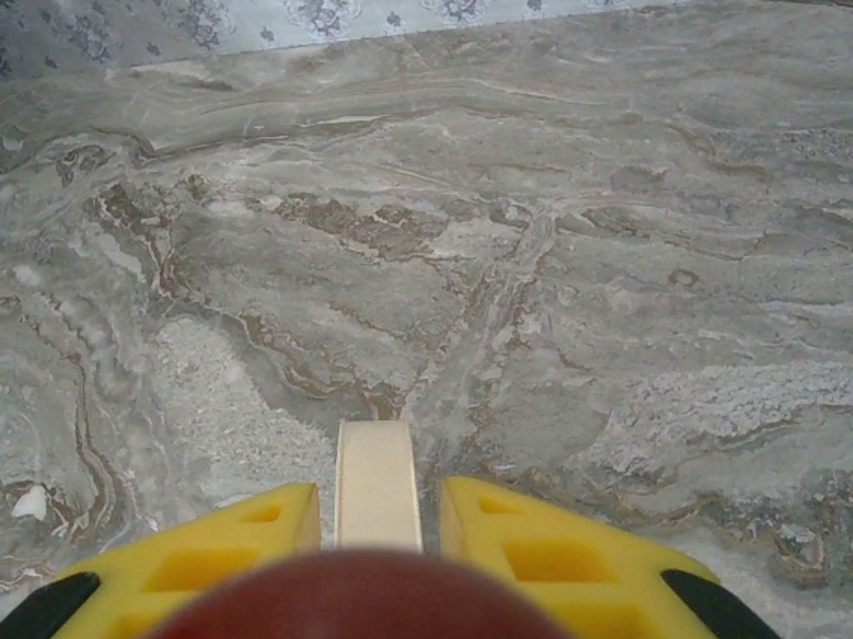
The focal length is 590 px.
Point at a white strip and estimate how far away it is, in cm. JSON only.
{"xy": [376, 510], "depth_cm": 15.1}
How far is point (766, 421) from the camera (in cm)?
26.8
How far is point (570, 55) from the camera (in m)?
0.45
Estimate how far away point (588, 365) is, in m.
0.30
